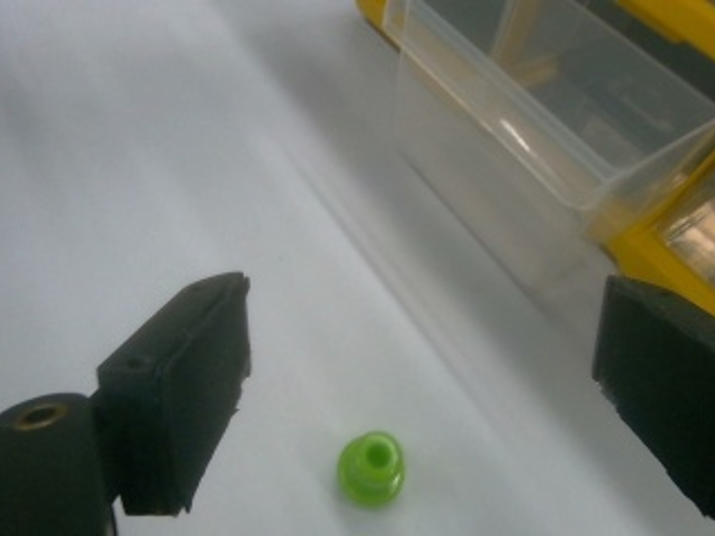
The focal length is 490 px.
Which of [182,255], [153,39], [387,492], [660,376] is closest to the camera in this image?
[660,376]

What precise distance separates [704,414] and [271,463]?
0.529 feet

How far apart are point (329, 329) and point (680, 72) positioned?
0.187 m

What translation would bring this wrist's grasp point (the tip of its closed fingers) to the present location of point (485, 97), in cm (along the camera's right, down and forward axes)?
(3.3, -6.8, 6.0)

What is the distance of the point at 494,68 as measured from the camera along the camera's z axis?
0.171 metres

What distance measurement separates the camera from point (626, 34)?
0.208 m

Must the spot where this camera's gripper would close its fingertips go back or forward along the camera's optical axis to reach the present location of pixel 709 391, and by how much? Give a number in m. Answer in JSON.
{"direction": "back", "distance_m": 0.045}

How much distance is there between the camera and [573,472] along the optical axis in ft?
0.657

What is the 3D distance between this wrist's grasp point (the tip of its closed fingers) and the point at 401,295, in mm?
127

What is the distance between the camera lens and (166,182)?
263 millimetres

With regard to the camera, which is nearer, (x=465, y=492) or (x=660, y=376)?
(x=660, y=376)

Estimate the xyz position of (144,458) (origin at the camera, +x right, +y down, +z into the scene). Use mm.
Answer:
(-29, 26, 67)

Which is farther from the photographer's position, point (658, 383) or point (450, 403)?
point (450, 403)

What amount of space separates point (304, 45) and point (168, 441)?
319 millimetres

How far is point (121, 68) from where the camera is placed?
0.306 metres

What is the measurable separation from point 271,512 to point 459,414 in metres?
0.086

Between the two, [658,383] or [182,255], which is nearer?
[658,383]

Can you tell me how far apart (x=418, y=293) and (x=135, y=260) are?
13.8 centimetres

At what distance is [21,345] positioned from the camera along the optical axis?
211 millimetres

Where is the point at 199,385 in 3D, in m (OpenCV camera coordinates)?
(-0.024, 0.018, 0.075)

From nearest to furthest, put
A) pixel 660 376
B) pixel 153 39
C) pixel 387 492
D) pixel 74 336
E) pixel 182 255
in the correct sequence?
1. pixel 660 376
2. pixel 387 492
3. pixel 74 336
4. pixel 182 255
5. pixel 153 39

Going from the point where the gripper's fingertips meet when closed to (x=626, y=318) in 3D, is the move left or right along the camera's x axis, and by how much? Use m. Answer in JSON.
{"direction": "right", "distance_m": 0.034}

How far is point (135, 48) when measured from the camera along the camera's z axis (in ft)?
1.038

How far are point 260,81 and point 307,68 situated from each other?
0.108 feet

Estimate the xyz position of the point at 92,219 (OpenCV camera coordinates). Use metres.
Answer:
(-0.132, -0.024, 0.247)

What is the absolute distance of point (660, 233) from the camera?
9.20 inches

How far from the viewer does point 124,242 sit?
241 millimetres
